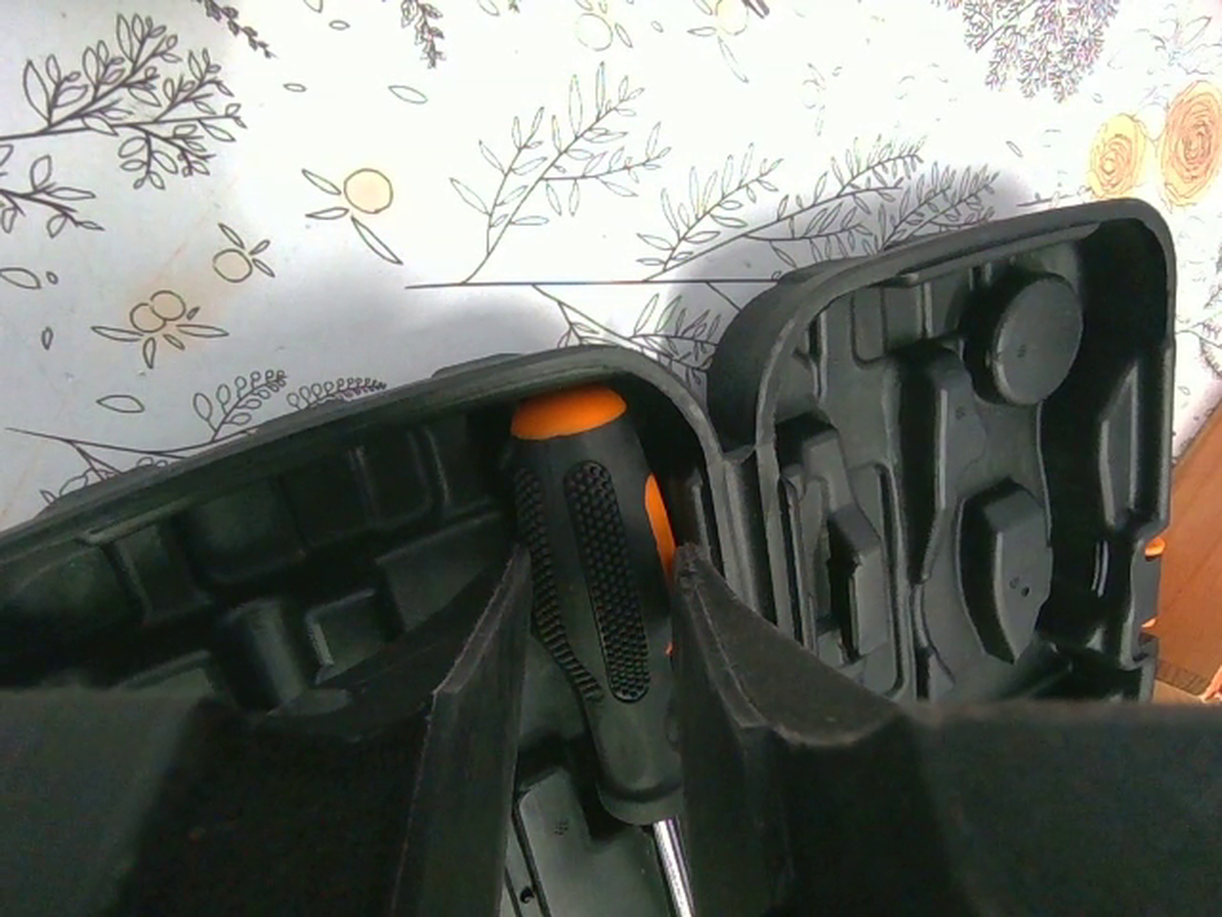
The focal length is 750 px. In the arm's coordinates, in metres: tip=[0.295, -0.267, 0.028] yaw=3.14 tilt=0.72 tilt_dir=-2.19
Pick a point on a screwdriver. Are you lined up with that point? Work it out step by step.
Screwdriver: pixel (592, 511)
Spot straight below the gripper: (597, 562)
Offset right in the image ≈ -0.005 m
Offset up in the image ≈ 0.015 m
Image right, in the arm's axes = (cos(yaw), sin(yaw)) = (cos(3.14), sin(3.14)) = (-1.000, 0.002)
Image up, in the arm's axes = (-sin(yaw), cos(yaw)) = (-0.002, -1.000)
Move = offset right × image right + offset up × image up = -0.005 × (-1.000, 0.002) + 0.015 × (-0.002, -1.000) = (0.005, -0.015) m
Target = tip + move = (0.295, -0.267) + (0.005, -0.015) = (0.300, -0.282) m
Distance to move = √(0.005² + (-0.015)²) = 0.016 m
Lined up (within 0.02 m)? 0.016 < 0.02, so yes
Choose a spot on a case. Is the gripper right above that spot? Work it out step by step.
Case: pixel (923, 467)
Spot straight below the gripper: (597, 562)
Offset right in the image ≈ 0.103 m
Offset up in the image ≈ 0.002 m
Image right, in the arm's axes = (cos(yaw), sin(yaw)) = (cos(3.14), sin(3.14)) = (-1.000, 0.002)
Image up, in the arm's axes = (-sin(yaw), cos(yaw)) = (-0.002, -1.000)
Move = offset right × image right + offset up × image up = 0.103 × (-1.000, 0.002) + 0.002 × (-0.002, -1.000) = (-0.103, -0.002) m
Target = tip + move = (0.295, -0.267) + (-0.103, -0.002) = (0.192, -0.269) m
Distance to move = √((-0.103)² + (-0.002)²) = 0.103 m
Lined up (within 0.02 m)? 0.103 ≥ 0.02, so no
